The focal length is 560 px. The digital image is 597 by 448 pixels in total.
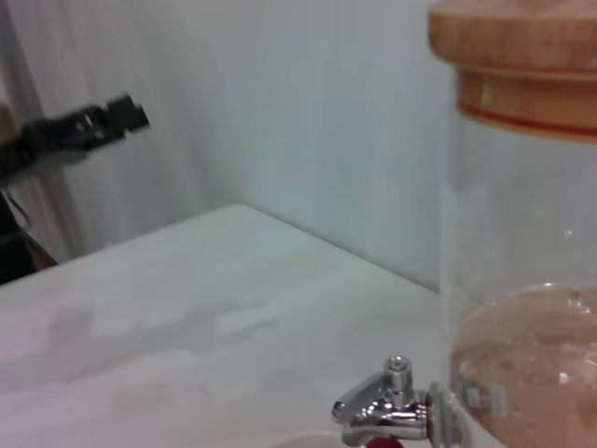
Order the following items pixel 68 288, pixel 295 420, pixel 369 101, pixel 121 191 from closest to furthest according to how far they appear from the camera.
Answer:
1. pixel 295 420
2. pixel 369 101
3. pixel 68 288
4. pixel 121 191

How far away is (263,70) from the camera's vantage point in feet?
2.29

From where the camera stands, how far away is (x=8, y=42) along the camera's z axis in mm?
1561

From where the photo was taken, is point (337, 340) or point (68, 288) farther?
point (68, 288)

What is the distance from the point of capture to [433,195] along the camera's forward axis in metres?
0.55

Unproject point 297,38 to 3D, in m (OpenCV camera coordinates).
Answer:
(-0.009, -0.206, 0.626)

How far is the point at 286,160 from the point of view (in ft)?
2.40

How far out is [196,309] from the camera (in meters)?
0.63

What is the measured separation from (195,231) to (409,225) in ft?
1.16

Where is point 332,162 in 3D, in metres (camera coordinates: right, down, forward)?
(0.032, -0.073, 0.658)

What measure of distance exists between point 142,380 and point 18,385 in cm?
13.2

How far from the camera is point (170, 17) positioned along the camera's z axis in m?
0.83

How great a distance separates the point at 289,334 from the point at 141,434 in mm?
162

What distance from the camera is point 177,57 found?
2.811 feet

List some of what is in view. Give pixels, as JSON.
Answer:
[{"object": "wooden lid", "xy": [514, 57]}]

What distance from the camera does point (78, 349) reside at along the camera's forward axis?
595 millimetres

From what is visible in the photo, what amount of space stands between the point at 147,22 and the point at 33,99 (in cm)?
84.6

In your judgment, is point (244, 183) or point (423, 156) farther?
point (244, 183)
